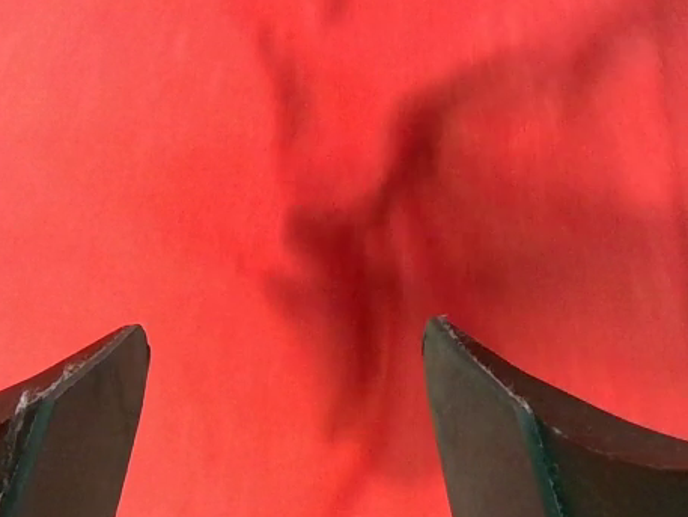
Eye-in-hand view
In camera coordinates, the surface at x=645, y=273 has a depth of 15.8 centimetres.
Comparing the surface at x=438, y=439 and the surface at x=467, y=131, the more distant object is the surface at x=467, y=131.
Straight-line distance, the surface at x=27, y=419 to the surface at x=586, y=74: 14.2 centimetres.
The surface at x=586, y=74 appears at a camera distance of 14.9 centimetres.
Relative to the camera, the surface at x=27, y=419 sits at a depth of 8.3 centimetres.
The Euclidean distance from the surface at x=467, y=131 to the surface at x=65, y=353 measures 17.3 centimetres.
